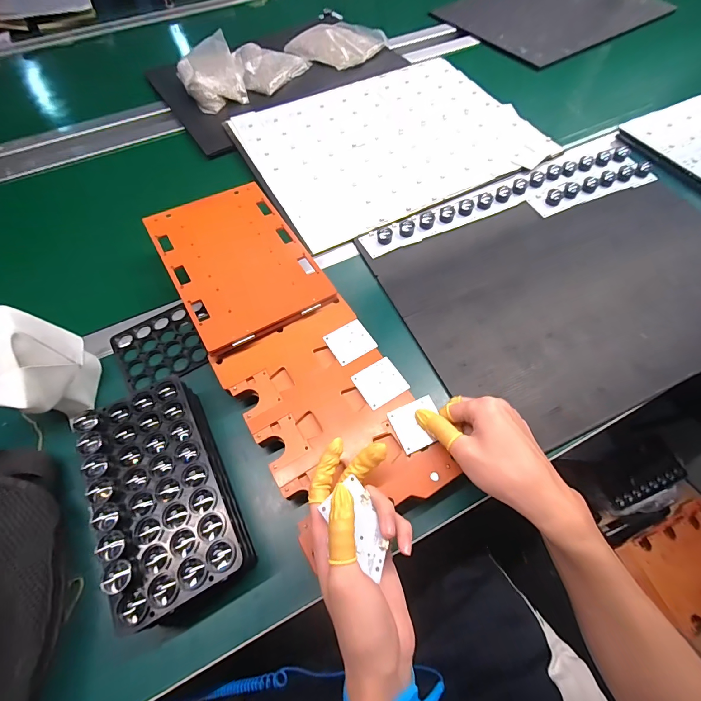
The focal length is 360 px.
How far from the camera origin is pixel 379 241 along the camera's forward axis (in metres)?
0.509

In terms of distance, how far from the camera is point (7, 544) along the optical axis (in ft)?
1.063

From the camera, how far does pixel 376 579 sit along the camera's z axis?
258mm

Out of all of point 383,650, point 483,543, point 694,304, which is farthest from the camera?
point 483,543

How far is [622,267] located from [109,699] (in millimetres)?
710

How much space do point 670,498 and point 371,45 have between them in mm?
1193

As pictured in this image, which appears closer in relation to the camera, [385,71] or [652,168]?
[652,168]

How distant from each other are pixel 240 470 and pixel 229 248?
0.270m

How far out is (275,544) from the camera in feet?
1.121

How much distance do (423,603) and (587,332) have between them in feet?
1.368

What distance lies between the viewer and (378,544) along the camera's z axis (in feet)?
0.899

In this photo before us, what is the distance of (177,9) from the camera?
3.207 feet

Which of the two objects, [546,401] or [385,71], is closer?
[546,401]

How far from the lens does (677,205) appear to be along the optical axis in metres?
0.535

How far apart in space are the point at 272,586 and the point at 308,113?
74.0cm

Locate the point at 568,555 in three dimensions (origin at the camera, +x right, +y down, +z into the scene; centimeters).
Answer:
(17.3, 16.2, 28.4)

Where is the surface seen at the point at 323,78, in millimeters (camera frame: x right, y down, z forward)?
(-55, -552, 724)

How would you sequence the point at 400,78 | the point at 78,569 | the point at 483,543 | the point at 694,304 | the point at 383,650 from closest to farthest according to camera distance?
the point at 383,650 → the point at 78,569 → the point at 694,304 → the point at 483,543 → the point at 400,78

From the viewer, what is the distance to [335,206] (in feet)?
1.829

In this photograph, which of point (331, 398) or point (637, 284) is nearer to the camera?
point (331, 398)

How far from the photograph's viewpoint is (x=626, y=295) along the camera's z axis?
461 millimetres

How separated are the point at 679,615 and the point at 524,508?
2.433 feet

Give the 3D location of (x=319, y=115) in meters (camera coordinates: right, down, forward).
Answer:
(-0.058, -0.437, 0.664)
